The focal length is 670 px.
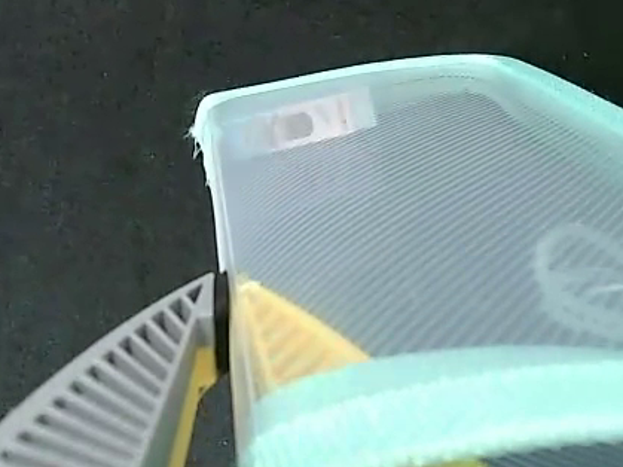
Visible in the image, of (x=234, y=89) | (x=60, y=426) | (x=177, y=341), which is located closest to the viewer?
(x=60, y=426)

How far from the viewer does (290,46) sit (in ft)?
0.850

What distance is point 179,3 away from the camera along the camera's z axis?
0.256m

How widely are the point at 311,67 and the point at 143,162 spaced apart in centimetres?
7.6

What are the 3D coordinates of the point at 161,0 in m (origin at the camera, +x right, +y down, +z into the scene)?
(-0.058, -0.091, 0.255)

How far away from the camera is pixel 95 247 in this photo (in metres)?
0.266

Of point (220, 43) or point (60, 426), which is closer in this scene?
point (60, 426)

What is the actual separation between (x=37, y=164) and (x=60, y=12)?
6.0 cm

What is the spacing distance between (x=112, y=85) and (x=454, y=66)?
131 mm

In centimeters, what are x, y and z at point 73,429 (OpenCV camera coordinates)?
(-3.2, 2.6, 9.1)

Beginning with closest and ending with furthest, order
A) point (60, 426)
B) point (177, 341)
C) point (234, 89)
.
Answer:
point (60, 426), point (177, 341), point (234, 89)

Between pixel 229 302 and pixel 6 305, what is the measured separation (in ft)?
0.585

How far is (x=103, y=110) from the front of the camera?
0.851 ft

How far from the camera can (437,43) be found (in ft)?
0.856

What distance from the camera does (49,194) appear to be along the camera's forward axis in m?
0.263

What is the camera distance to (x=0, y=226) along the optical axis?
0.263 m

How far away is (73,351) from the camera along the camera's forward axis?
0.885 ft

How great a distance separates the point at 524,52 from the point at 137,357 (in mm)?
211

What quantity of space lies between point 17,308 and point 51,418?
0.194m

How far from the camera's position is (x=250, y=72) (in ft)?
0.851

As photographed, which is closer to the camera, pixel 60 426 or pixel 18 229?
pixel 60 426

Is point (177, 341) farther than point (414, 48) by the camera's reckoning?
No

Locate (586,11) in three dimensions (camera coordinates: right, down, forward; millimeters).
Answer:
(104, -85, 262)
